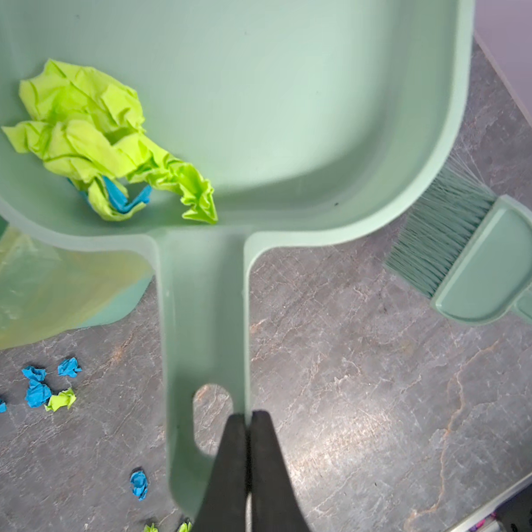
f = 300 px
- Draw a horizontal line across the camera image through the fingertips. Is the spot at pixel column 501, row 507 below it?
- Yes.
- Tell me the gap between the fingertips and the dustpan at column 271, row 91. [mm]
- 110 mm.
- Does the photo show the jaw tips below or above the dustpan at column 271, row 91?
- Below.
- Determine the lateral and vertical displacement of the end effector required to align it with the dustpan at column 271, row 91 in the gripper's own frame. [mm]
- 12 mm to the right, 90 mm up.
